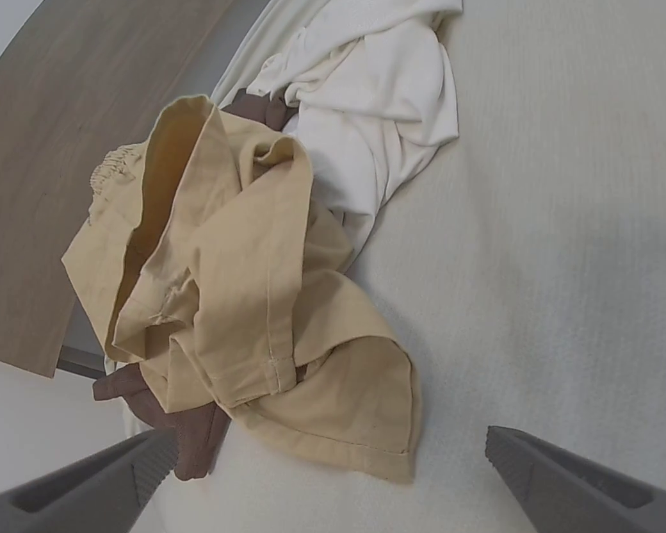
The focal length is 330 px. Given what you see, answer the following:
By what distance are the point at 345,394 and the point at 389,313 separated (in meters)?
0.044

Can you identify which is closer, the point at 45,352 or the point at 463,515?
the point at 463,515

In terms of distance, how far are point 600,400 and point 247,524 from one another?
0.202 metres

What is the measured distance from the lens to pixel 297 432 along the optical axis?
6.20 inches

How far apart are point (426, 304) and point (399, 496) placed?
0.083 meters

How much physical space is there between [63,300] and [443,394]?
2.453 ft

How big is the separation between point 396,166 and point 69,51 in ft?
2.639

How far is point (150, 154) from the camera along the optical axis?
0.186 metres

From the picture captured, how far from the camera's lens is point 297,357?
167 mm

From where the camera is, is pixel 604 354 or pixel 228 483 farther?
pixel 228 483

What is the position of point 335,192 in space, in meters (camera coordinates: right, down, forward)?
(0.002, -0.043, 0.189)

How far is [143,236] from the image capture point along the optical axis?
198mm

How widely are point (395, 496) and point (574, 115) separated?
181 mm

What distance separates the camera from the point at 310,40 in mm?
250

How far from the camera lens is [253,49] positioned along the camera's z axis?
61.6 centimetres

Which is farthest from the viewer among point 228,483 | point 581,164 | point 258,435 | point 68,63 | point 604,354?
point 68,63

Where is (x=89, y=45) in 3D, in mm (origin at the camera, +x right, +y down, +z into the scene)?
(-534, -487, 541)

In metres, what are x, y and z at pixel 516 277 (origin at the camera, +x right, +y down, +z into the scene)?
(0.072, 0.004, 0.120)

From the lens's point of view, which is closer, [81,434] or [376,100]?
[376,100]

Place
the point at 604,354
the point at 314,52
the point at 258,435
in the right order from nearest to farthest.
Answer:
the point at 604,354 < the point at 258,435 < the point at 314,52

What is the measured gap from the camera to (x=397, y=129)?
0.180m

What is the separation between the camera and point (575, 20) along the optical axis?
0.416ft

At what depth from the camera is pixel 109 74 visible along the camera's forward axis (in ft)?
1.897
